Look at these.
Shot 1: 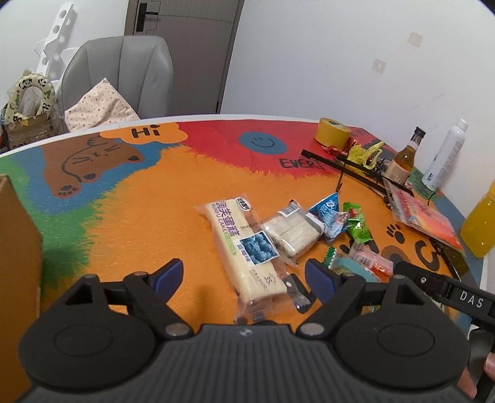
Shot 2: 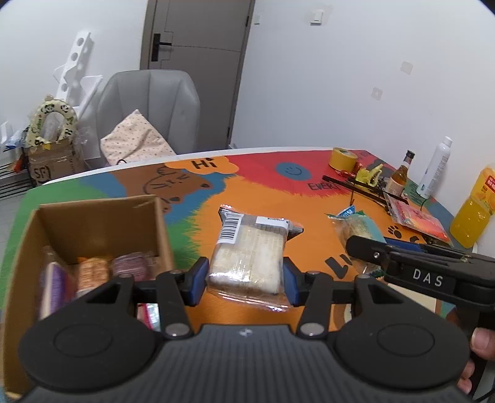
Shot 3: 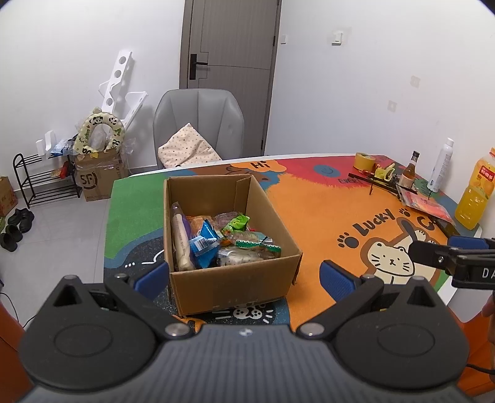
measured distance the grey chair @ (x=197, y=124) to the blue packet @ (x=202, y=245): 1014 mm
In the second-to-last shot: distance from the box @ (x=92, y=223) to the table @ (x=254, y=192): 313 mm
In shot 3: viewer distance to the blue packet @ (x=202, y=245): 307 mm
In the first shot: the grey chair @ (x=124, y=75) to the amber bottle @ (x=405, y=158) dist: 1009 mm
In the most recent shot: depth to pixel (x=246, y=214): 450 mm
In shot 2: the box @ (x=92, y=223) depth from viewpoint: 224 mm
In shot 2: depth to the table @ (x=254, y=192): 465 mm
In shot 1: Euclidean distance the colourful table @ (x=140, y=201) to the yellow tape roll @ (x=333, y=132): 418 mm
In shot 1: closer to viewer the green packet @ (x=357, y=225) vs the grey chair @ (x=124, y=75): The green packet
